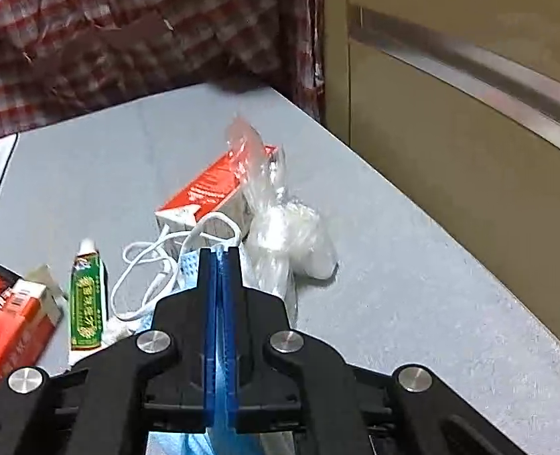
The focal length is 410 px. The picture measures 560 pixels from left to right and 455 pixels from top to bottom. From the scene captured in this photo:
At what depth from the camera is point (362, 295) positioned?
0.28 metres

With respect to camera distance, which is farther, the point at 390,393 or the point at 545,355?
the point at 545,355

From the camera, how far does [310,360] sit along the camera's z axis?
0.258ft

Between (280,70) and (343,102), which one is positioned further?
(280,70)

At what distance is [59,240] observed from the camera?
33.0 centimetres

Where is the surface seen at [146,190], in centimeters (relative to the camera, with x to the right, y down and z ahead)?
(-12.9, -3.4, 38.5)

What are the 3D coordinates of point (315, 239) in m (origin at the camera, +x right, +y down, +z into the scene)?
(0.023, 0.008, 0.270)

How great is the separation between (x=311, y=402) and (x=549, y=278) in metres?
0.24

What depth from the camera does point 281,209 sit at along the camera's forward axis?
0.27 m

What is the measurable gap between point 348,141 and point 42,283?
368 millimetres

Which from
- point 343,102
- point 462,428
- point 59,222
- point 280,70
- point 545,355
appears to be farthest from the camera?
point 280,70

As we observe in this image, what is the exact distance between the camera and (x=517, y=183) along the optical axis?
0.24 meters

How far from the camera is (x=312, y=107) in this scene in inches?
20.68

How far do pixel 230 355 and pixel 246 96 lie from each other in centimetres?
51.4

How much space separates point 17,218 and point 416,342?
0.37 metres

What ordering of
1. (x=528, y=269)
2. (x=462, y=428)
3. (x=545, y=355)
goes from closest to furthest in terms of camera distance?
(x=462, y=428) < (x=545, y=355) < (x=528, y=269)

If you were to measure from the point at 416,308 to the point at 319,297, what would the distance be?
0.07 m

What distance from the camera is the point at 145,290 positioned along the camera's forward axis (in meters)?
0.29

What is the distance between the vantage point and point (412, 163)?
0.36 metres

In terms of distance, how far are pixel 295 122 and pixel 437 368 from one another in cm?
33.7

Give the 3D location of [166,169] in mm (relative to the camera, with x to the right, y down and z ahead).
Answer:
(-117, -59, 413)

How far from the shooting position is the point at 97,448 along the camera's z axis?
5.2 centimetres
